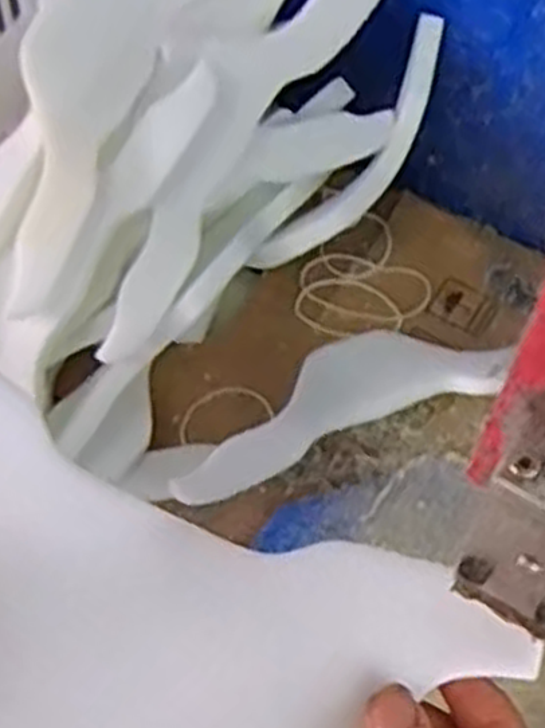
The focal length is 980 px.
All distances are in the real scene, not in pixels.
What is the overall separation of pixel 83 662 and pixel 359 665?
0.298 ft

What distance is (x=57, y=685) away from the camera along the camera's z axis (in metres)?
0.307

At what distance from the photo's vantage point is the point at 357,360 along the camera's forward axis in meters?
0.580

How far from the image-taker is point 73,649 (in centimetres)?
31.2

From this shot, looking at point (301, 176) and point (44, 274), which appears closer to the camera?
point (44, 274)

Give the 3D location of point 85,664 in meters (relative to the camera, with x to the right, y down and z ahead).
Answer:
(-0.062, 0.098, 0.310)

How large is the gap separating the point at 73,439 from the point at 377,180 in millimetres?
228

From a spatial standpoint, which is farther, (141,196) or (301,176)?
(301,176)

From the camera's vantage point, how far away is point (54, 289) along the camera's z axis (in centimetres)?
50.2

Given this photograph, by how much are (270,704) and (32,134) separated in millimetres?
312

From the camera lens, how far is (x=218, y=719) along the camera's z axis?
305 mm

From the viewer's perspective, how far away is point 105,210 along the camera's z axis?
1.654 ft

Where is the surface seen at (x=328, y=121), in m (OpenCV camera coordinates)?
(0.031, -0.132, 0.588)

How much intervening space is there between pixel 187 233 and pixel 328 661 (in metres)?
0.276

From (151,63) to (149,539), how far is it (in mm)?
285

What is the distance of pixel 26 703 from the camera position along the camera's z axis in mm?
304

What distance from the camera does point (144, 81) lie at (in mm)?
523

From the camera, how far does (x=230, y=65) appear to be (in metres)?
0.530

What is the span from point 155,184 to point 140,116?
0.106ft

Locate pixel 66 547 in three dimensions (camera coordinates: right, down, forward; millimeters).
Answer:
(-68, 61, 320)
